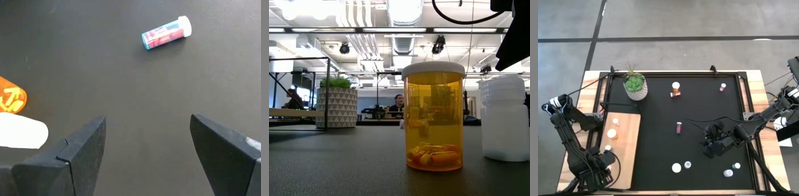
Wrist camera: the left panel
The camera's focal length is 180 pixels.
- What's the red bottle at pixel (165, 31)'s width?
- The red bottle at pixel (165, 31) is approximately 0.023 meters in width.
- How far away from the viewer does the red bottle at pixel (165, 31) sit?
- The camera sees the red bottle at pixel (165, 31) at a depth of 0.242 meters.
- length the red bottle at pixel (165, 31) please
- At full length, the red bottle at pixel (165, 31) measures close to 0.067 meters.
